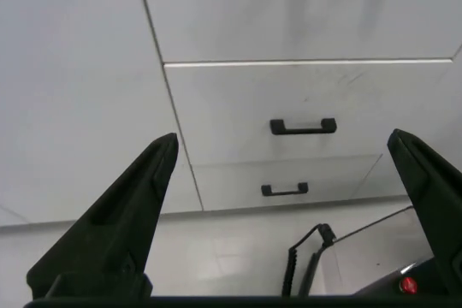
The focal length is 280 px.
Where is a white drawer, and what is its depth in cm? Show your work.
Position in the image: (365, 93)
Opposite edges: (178, 114), (411, 110)
Apparent size = sqrt((411 - 178)**2 + (114 - 110)**2) = 233 px
Real size ~ 36.4 cm
Depth = focal length * real size / apparent size = 280 * 36.4 / 233 = 43.7 cm
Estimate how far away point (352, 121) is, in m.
0.453
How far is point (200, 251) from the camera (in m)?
0.736
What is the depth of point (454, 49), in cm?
37.0
